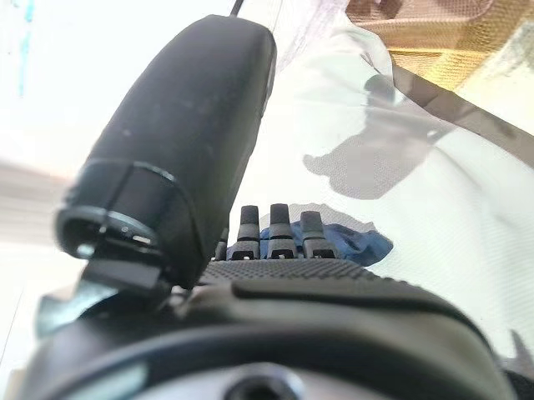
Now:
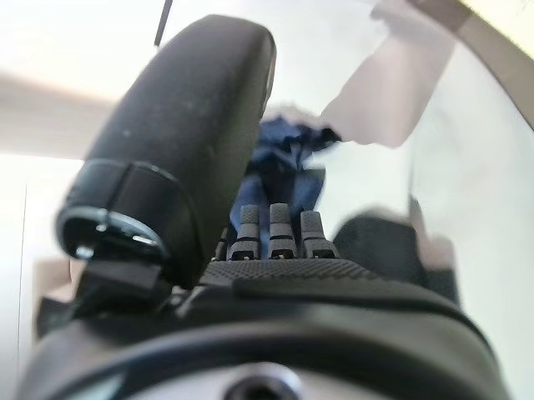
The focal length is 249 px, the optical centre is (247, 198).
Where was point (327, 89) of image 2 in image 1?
[368, 199]
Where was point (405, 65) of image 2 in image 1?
[452, 177]
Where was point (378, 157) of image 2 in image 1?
[455, 284]
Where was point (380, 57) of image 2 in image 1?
[421, 169]
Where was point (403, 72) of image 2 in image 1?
[453, 185]
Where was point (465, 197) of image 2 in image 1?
out of view
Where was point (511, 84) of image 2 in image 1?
out of view
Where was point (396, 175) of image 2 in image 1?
[487, 310]
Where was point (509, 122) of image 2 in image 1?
out of view
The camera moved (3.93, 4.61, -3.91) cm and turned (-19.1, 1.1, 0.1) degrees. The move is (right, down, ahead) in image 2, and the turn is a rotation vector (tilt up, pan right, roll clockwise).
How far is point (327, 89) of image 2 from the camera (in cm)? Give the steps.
Same point in image 1: (368, 199)
Lens distortion: small
Corrected for the turn = (368, 199) rotated by (19.1, -1.1, -0.1) degrees = (369, 113)
Disparity in x = 369 − 327 = 42 px
Pixels from centre = 369 − 247 = 122 px
Depth = (focal length × move right − pixels from centre × move ahead) / disparity = (249 × 3.93 − 122 × (-3.91)) / 42 = (978.57 − (-477.02)) / 42 = 1455.59 / 42 = 34.7 cm
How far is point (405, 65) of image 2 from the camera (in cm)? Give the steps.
Same point in image 1: (452, 177)
Lens distortion: small
Corrected for the turn = (452, 177) rotated by (19.1, -1.1, -0.1) degrees = (462, 88)
Disparity in x = 462 − 405 = 57 px
Pixels from centre = 462 − 247 = 215 px
Depth = (focal length × move right − pixels from centre × move ahead) / disparity = (249 × 3.93 − 215 × (-3.91)) / 57 = (978.57 − (-840.65)) / 57 = 1819.22 / 57 = 31.9 cm
